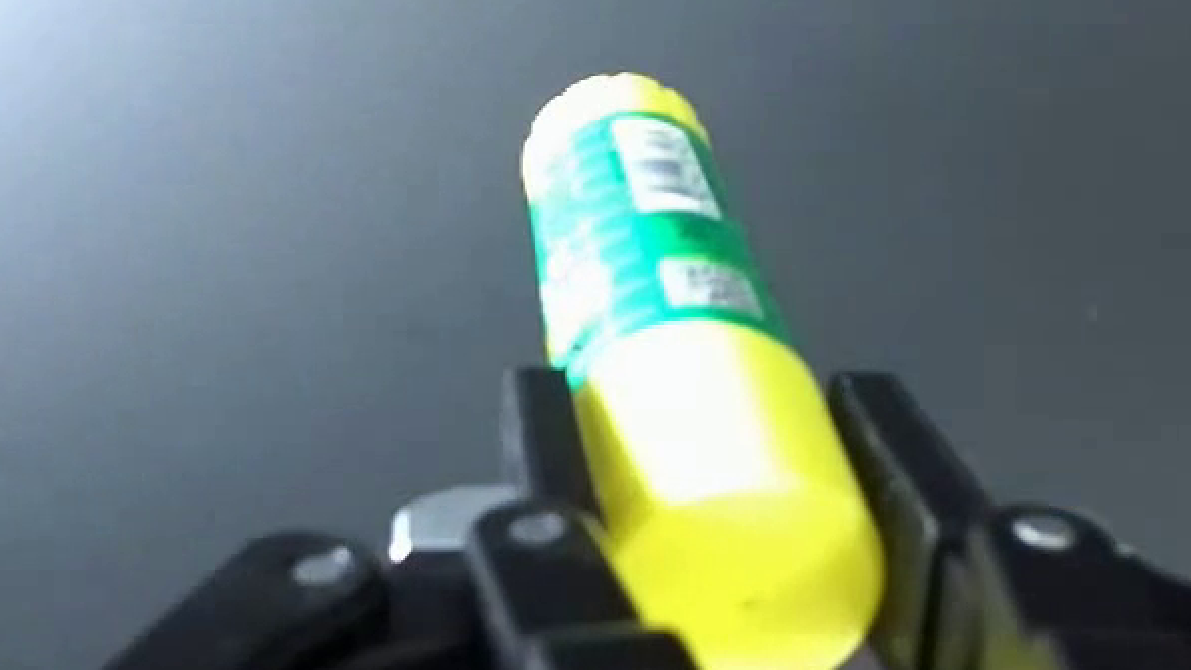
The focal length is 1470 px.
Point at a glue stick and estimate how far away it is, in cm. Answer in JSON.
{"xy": [746, 554], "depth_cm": 14.3}
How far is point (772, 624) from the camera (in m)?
0.147
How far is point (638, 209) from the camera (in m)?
0.182
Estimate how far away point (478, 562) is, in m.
0.122
